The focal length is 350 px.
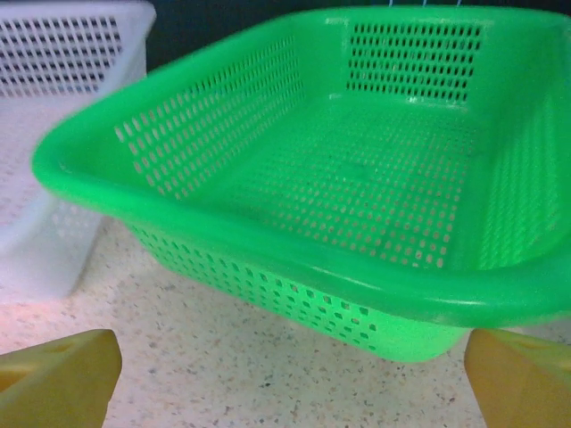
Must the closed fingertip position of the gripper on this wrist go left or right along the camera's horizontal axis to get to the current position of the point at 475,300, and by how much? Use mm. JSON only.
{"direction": "right", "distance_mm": 50}

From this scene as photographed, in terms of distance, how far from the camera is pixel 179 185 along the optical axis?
27.1 centimetres

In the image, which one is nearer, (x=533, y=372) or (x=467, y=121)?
(x=533, y=372)

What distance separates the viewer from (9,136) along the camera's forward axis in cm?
38.2

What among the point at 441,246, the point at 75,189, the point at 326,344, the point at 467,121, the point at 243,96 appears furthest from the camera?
the point at 467,121

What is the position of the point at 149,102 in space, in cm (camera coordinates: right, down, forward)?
(-9.2, -7.8, 23.3)

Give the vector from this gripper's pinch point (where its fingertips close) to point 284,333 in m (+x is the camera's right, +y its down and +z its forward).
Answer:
(-0.003, 0.044, 0.144)

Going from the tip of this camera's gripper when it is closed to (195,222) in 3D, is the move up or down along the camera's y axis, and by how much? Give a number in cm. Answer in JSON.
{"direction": "up", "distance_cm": 3.3}

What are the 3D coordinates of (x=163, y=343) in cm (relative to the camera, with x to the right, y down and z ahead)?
(-8.3, 8.5, 23.4)

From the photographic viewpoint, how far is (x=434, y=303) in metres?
0.097

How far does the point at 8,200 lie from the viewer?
0.318 metres

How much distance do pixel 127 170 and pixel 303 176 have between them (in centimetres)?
15.2

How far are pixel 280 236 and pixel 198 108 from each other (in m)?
0.199

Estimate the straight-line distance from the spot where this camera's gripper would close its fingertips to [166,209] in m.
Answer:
0.076

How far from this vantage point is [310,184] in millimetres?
312

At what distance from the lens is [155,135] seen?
0.241 m

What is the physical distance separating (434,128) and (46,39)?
43.7cm

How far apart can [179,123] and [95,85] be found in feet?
0.778

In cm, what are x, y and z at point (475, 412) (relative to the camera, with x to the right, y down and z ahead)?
(11.1, 11.5, 20.3)

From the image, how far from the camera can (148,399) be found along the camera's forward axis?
21.1 cm

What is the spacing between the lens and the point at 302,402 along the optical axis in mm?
209

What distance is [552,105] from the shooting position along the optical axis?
201 mm

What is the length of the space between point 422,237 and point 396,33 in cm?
23.2

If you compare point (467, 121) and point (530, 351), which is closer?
point (530, 351)

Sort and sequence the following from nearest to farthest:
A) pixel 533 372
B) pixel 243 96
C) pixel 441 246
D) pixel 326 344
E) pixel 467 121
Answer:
pixel 533 372 → pixel 326 344 → pixel 441 246 → pixel 243 96 → pixel 467 121

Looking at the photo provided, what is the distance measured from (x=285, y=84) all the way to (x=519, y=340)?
1.149ft
